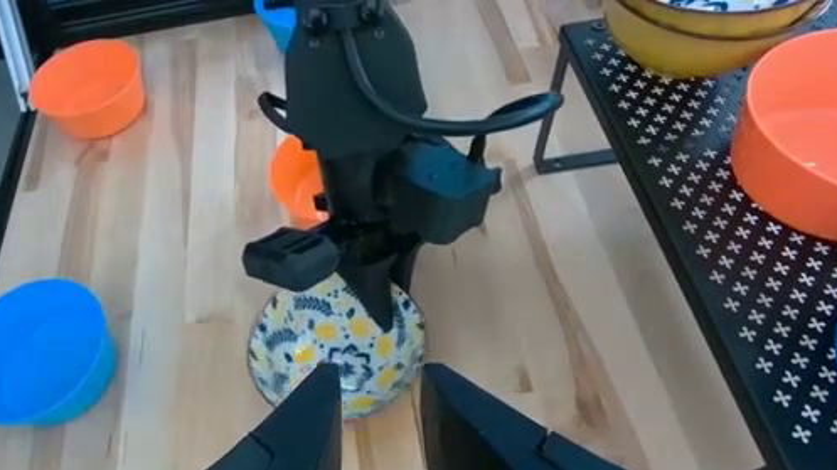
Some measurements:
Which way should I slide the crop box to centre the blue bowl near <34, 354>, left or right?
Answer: left
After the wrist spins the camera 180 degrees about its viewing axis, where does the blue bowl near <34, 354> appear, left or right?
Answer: right
